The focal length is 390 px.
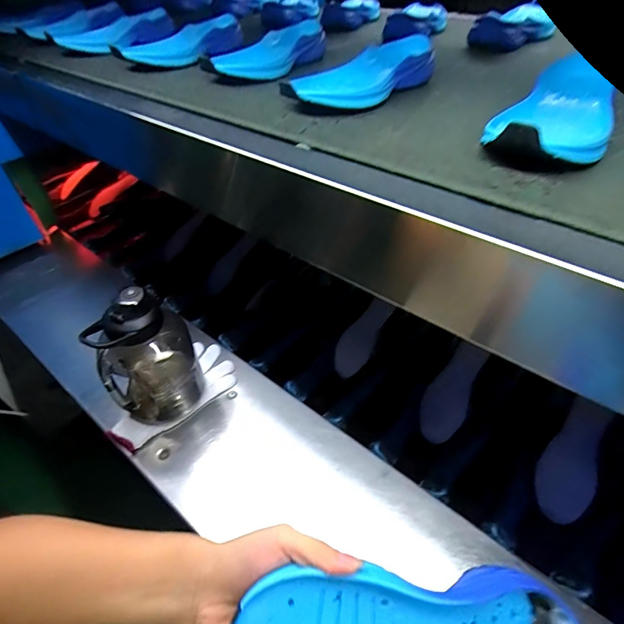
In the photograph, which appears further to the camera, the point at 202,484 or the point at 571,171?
the point at 202,484

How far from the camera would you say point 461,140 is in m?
0.383

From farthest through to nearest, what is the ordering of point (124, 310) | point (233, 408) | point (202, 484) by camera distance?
point (233, 408)
point (202, 484)
point (124, 310)

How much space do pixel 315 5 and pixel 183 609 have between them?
1.217m

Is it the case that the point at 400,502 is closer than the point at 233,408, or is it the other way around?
the point at 400,502

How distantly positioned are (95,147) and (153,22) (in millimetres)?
307

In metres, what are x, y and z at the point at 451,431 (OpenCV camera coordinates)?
(0.233, 0.199, 0.648)

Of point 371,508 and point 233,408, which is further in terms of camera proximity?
point 233,408

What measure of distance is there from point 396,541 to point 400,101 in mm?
556

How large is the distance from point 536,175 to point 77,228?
1271 millimetres

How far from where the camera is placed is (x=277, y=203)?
3.068 feet

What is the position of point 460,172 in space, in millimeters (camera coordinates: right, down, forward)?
(129, -121, 337)

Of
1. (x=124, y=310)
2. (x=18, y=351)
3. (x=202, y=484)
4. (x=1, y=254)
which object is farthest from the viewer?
(x=18, y=351)

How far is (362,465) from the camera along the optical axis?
0.571 meters

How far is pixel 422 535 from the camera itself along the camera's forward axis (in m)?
0.501

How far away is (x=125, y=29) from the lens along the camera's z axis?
0.750m

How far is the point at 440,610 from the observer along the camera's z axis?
0.259 metres

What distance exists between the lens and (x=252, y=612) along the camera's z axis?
0.756 feet

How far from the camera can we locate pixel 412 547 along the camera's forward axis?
494mm

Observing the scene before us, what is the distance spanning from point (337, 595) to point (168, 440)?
44.2cm

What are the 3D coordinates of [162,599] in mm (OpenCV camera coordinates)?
(-98, 188, 255)

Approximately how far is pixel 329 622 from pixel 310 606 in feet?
0.051

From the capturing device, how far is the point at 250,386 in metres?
0.683
